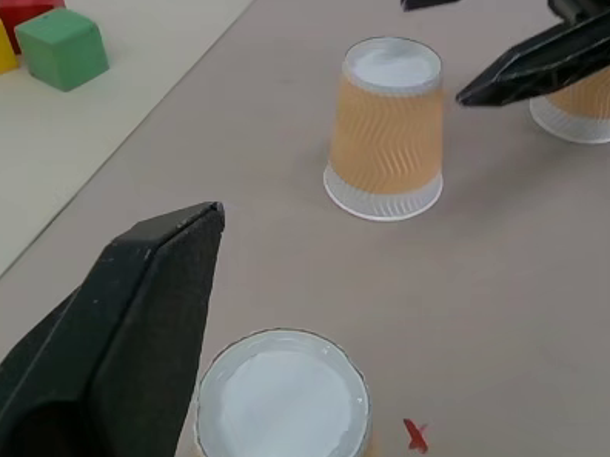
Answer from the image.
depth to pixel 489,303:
0.307 m
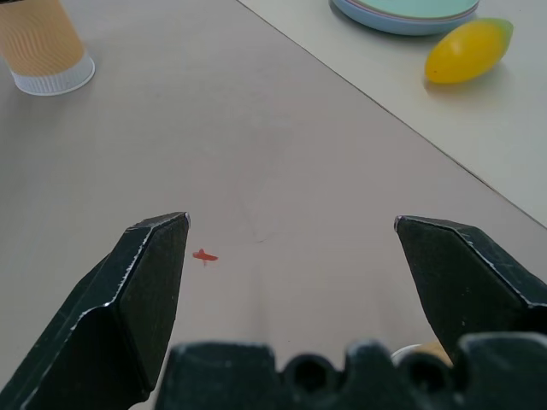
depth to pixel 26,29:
0.263 m
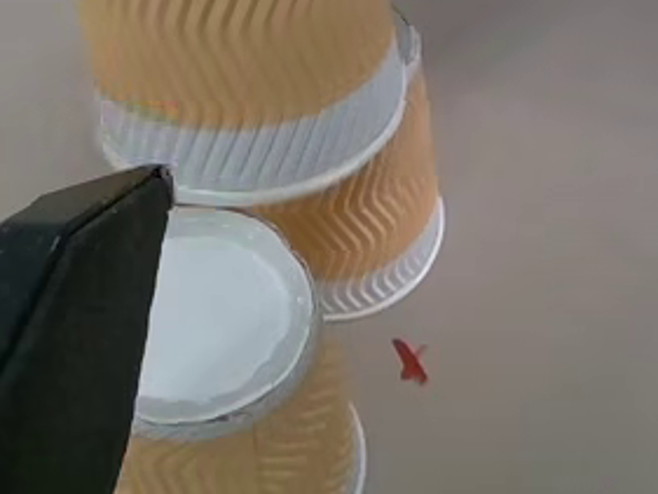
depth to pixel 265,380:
0.181 m
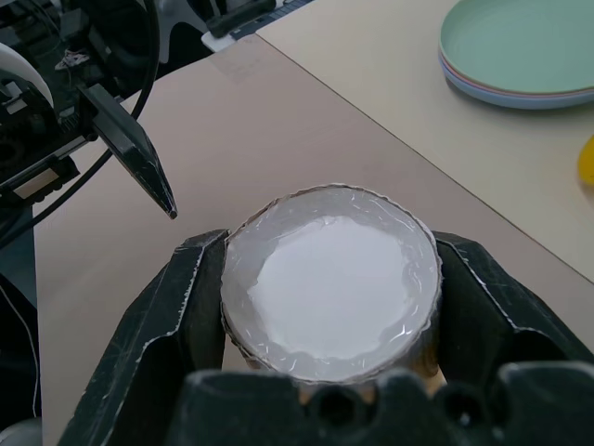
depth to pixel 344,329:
0.081 m
